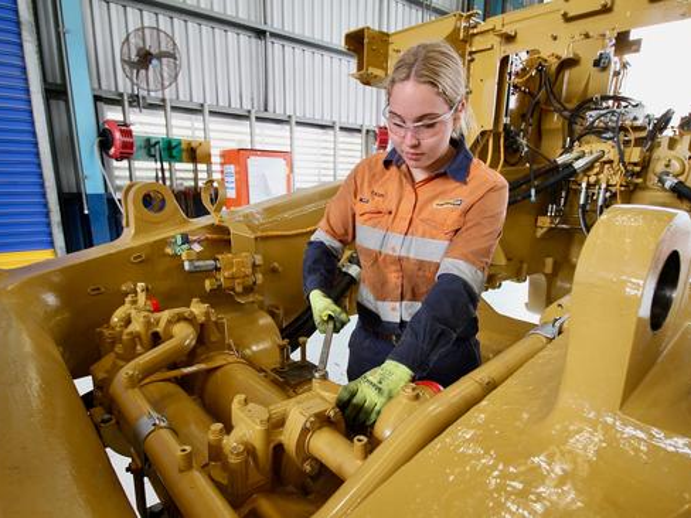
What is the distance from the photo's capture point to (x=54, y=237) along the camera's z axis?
199 inches

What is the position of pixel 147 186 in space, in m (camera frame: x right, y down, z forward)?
(-0.83, -0.31, 1.89)

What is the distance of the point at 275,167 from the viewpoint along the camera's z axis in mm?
6002

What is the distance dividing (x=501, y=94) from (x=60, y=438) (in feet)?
9.60

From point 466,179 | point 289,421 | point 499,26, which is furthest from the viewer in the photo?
point 499,26

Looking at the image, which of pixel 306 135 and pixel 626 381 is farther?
pixel 306 135

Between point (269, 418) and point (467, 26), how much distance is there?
2.91 m

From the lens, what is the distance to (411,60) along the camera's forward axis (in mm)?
1228

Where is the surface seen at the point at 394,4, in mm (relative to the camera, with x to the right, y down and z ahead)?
(956, -4866, 8207)

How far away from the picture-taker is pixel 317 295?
4.77 ft

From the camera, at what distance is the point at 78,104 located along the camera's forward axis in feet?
16.9

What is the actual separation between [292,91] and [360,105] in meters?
1.51

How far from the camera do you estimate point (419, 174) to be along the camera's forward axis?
54.5 inches

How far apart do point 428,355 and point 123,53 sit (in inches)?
203

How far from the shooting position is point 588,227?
2.77 m

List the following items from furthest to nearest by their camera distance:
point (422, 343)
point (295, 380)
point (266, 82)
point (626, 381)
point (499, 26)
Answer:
point (266, 82) → point (499, 26) → point (295, 380) → point (422, 343) → point (626, 381)

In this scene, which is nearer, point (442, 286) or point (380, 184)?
point (442, 286)

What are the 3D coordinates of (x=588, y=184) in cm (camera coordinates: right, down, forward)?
(155, -47, 264)

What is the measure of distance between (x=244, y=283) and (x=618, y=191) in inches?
88.8

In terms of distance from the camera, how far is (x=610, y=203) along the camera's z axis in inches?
105

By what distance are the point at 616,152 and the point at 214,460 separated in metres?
2.69

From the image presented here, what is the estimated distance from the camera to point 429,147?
1244mm

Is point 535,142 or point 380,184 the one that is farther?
point 535,142
